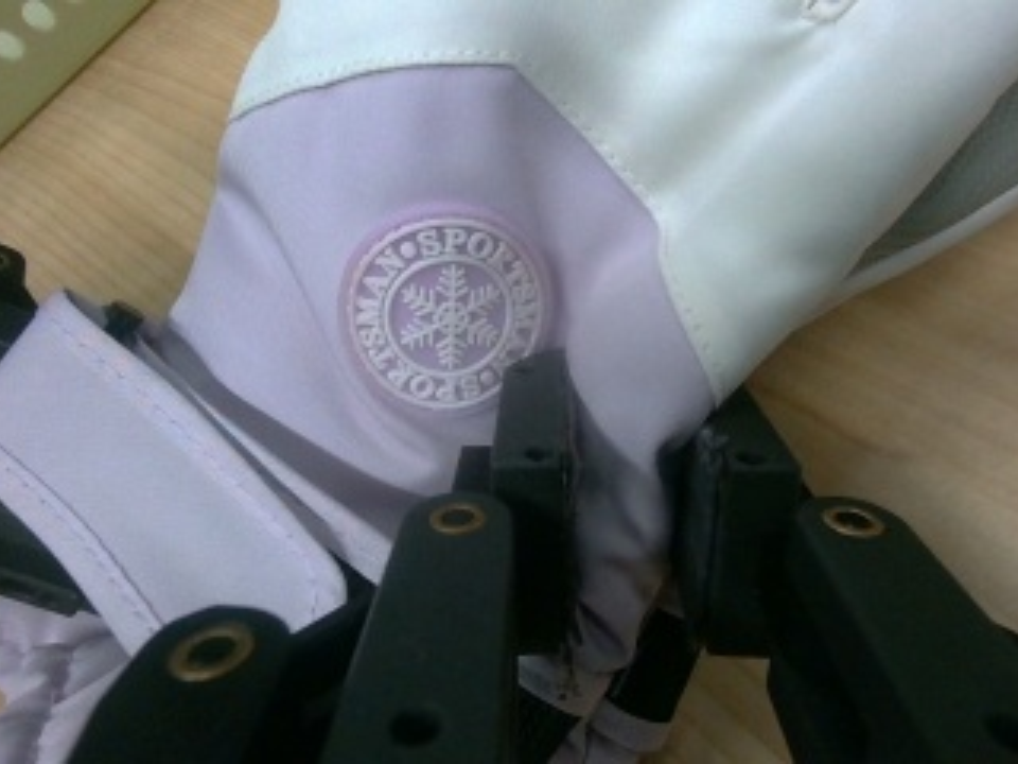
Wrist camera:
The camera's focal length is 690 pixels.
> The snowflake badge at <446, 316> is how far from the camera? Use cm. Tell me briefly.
Close to 9 cm.
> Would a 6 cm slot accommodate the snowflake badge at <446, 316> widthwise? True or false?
True.
